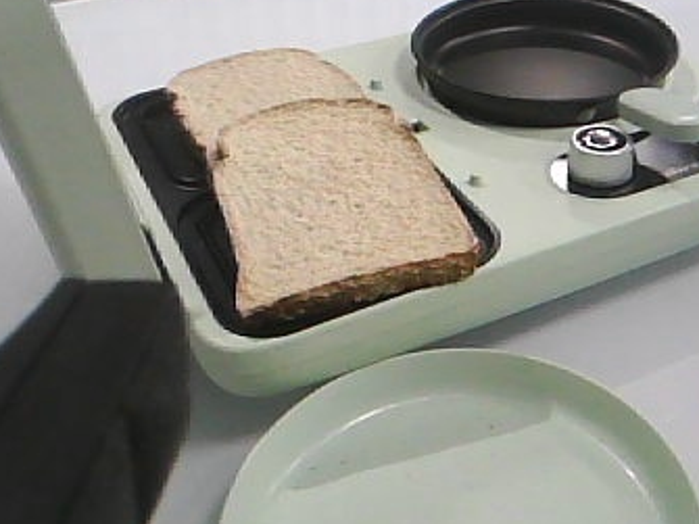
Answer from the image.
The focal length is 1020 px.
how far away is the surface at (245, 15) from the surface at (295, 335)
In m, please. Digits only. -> 0.487
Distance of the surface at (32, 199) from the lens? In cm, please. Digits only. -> 36.7
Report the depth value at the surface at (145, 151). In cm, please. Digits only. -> 57.3
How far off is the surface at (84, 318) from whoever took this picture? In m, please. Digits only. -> 0.103
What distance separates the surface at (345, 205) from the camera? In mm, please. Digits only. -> 476
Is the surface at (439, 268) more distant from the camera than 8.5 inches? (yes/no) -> Yes
